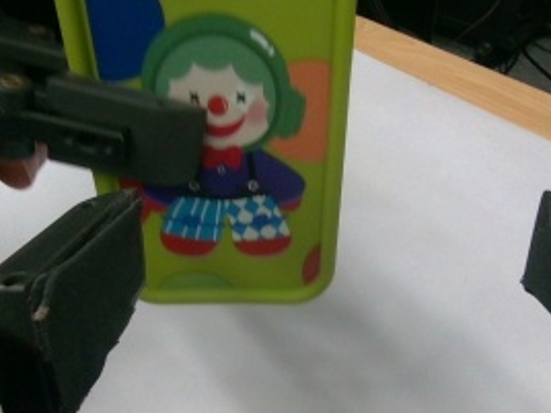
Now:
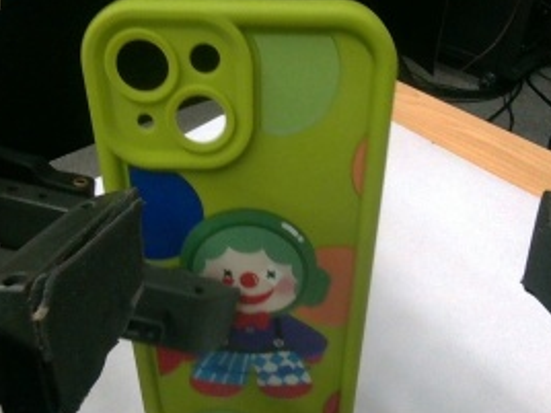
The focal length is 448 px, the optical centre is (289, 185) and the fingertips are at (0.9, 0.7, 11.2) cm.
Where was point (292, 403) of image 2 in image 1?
[271, 262]
